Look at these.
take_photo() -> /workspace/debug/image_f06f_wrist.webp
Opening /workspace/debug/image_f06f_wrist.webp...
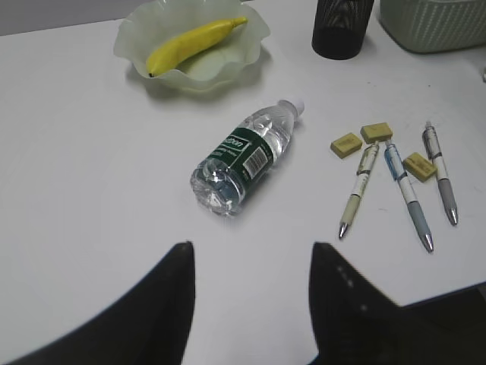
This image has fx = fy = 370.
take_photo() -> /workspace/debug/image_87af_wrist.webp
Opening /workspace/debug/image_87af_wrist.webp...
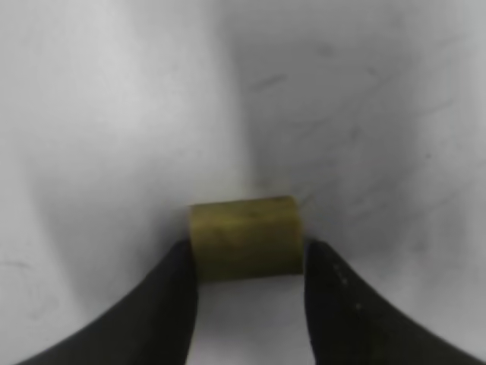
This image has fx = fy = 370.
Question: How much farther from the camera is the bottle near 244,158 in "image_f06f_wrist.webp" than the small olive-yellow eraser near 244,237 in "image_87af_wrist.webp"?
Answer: 27.1 cm.

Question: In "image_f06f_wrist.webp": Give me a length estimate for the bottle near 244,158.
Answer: 16.3 cm.

